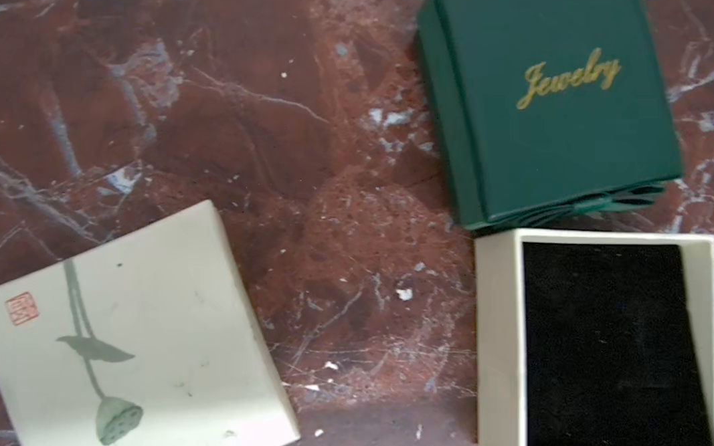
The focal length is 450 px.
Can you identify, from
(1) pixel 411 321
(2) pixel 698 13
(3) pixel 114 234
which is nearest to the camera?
(3) pixel 114 234

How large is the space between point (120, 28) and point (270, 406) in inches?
6.04

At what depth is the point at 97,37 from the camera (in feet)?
0.588

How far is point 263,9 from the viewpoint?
19.6cm

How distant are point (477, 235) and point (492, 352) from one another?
0.159 ft

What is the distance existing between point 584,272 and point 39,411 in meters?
0.208

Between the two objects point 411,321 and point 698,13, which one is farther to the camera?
point 698,13

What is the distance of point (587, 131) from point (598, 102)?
0.039ft

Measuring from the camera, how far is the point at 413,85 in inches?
8.16

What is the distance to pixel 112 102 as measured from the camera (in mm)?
177

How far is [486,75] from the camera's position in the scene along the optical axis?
0.175 m

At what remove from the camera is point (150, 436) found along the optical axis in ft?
0.473

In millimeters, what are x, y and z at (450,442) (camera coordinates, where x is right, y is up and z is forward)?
(39, -88, 190)

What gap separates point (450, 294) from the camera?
0.199 meters

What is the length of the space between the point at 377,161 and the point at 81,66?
0.414 ft

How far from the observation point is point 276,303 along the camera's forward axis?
0.181m

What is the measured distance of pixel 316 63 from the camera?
199mm

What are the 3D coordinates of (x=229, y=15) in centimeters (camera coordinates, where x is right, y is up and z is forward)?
(-5.5, 8.1, 19.3)

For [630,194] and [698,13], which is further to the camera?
[698,13]

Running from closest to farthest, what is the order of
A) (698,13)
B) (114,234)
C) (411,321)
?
(114,234) → (411,321) → (698,13)

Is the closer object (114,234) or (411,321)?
(114,234)

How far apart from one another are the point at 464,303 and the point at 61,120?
7.11 inches

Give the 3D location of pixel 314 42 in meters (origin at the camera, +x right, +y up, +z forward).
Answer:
(-0.019, 0.072, 0.200)
